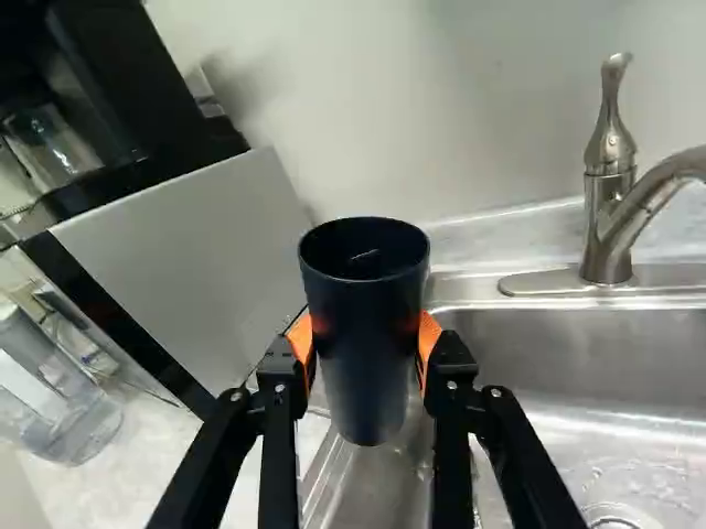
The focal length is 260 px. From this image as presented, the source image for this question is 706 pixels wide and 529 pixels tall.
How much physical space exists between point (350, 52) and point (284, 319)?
1.506 feet

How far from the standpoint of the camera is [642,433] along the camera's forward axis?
357 millimetres

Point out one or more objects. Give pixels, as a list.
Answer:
- dark navy cup [370,380]

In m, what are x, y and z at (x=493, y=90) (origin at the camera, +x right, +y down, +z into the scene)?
(0.186, -0.263, 0.374)

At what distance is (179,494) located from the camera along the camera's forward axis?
0.272 ft

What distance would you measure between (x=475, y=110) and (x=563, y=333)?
0.350 meters

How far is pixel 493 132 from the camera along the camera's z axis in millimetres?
403

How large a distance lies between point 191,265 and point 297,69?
0.382m

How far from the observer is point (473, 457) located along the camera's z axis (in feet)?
1.327

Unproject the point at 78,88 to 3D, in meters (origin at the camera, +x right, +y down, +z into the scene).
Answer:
(-0.351, -0.229, 0.308)

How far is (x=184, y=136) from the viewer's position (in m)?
0.385

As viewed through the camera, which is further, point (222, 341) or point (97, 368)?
point (97, 368)

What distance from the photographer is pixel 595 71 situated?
322 millimetres

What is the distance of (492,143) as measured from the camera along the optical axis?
41.2cm

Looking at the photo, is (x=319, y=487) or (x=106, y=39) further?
(x=106, y=39)

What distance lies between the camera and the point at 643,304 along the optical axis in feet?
1.031

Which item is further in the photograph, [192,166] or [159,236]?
[192,166]

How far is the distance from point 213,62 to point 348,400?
2.211ft
